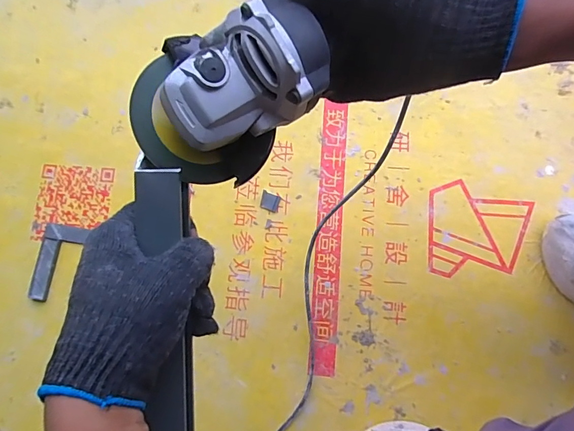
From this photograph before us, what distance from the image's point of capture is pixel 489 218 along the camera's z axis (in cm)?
67.4

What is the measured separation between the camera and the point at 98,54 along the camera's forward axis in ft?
2.469

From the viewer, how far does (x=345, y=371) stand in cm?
64.9

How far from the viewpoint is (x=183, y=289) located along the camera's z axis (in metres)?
0.232

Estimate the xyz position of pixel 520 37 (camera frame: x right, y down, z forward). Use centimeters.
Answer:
(13.6, -10.4, 23.2)

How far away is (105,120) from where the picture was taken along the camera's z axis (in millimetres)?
735

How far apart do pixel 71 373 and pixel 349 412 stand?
53.3cm

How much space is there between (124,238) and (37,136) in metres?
0.614

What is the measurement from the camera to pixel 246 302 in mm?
678

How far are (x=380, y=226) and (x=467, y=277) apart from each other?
0.536 feet

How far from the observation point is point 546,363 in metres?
0.631

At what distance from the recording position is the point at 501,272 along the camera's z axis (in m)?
0.655

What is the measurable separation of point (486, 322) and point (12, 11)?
41.49 inches

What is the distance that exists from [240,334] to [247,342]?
1.8 centimetres

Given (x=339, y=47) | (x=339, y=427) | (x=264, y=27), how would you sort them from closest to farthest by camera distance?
(x=264, y=27), (x=339, y=47), (x=339, y=427)

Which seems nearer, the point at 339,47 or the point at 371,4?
the point at 371,4

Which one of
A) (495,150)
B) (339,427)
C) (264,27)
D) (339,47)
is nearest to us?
(264,27)

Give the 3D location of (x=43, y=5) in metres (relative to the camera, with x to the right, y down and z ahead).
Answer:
(-0.481, -0.414, 0.784)

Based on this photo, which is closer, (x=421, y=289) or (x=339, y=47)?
(x=339, y=47)

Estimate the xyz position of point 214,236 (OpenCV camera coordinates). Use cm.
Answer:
(-12.8, 3.7, 69.9)

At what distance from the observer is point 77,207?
2.348 feet

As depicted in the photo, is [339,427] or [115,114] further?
[115,114]

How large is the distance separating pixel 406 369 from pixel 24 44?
925 mm
